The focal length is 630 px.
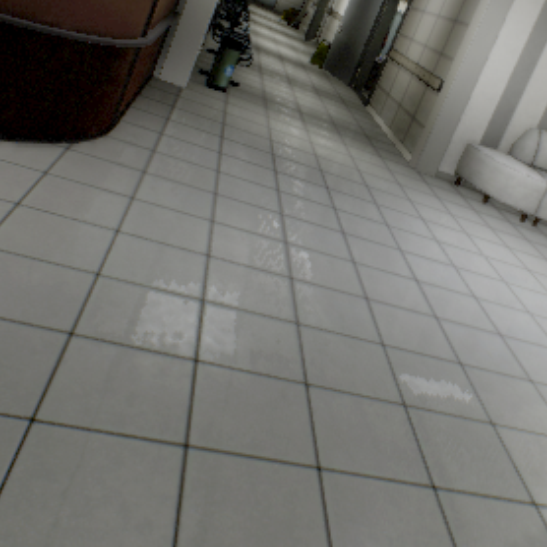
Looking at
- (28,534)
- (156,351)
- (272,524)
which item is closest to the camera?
(28,534)

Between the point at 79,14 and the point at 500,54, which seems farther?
the point at 500,54

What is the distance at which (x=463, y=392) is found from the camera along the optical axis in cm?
342

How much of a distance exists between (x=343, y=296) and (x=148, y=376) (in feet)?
4.94

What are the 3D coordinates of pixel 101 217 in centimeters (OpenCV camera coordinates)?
(-92, -35, 382)

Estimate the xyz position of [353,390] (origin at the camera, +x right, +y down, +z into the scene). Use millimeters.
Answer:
(400, 527, 3121)

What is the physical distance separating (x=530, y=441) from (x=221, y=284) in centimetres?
179

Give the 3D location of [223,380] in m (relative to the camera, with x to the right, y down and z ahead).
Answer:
(-0.17, 0.42, 2.89)

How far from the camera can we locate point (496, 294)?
192 inches

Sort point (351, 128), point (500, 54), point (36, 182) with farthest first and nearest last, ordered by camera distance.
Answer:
1. point (351, 128)
2. point (500, 54)
3. point (36, 182)

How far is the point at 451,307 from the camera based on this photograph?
14.3 ft

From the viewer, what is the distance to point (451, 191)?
7.48 meters

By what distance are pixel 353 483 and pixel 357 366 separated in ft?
2.60

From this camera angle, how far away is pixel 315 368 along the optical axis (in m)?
3.18

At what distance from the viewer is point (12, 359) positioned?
2634 millimetres

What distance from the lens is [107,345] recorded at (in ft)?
9.39

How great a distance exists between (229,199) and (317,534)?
279 cm

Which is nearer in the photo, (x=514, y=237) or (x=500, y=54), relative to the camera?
(x=514, y=237)

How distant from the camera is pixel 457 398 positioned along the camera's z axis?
11.0 feet

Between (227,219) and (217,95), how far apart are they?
11.8 ft

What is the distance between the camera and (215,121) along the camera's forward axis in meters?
6.47

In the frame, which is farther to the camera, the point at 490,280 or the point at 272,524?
the point at 490,280

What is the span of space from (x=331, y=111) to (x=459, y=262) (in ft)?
15.8
